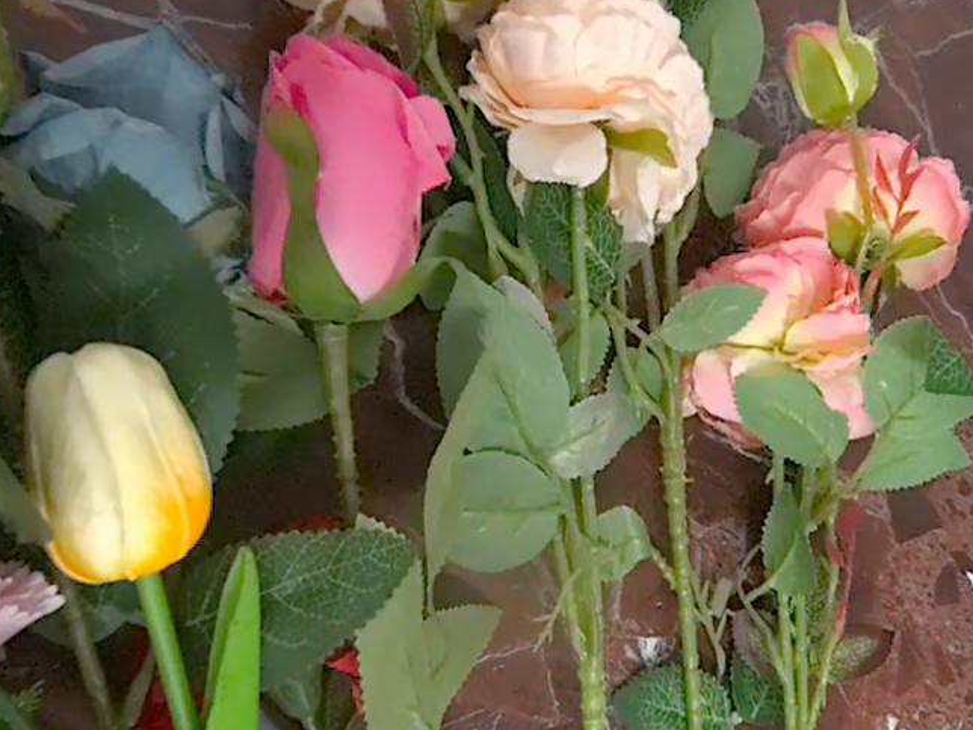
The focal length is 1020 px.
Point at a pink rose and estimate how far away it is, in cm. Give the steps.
Location: (370, 136)
Edge pixels: (256, 163), (423, 195)
Size in pixels = √((423 − 256)² + (195 − 163)²) = 170 px
Real size ≈ 3.7 cm
Distance = focal length × real size ÷ size in pixels = 1020 × 3.7 ÷ 170 = 22.2 cm
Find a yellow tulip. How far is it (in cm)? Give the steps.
Location: (118, 476)
Edge pixels: (79, 350), (149, 575)
Size in pixels = √((149 − 79)² + (575 − 350)²) = 236 px
Real size ≈ 4.2 cm
Distance = focal length × real size ÷ size in pixels = 1020 × 4.2 ÷ 236 = 18.2 cm
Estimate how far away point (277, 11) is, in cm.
30.2
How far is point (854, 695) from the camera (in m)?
0.375
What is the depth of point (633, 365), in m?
0.327
